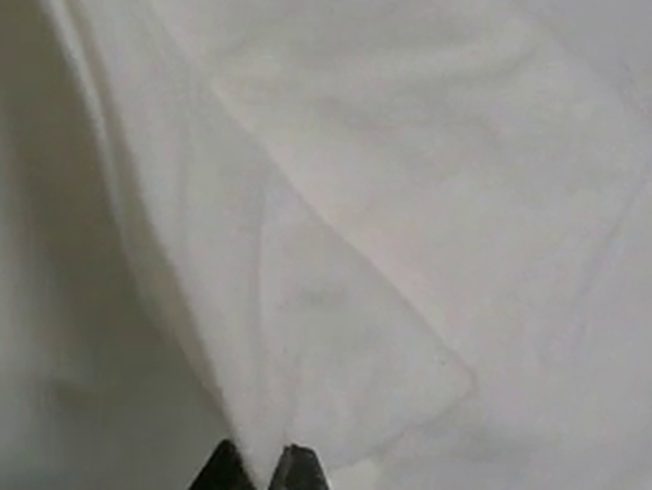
Say the depth of the spot seen at [526, 271]. A rough figure will do.
Answer: 21 centimeters
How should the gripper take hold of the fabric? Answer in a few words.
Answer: Pinch a fold gently.
Please compare the spot at pixel [198, 87] and the spot at pixel [352, 210] and say which is nearer to the camera.
Answer: the spot at pixel [198, 87]
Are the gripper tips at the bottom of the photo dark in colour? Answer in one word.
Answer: Yes
Does the spot at pixel [205, 87] appear deeper in the image than the spot at pixel [564, 455]?
Answer: no
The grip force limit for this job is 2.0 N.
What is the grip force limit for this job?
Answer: The grip force limit is 2.0 N.
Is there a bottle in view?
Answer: No, there is no bottle in view.
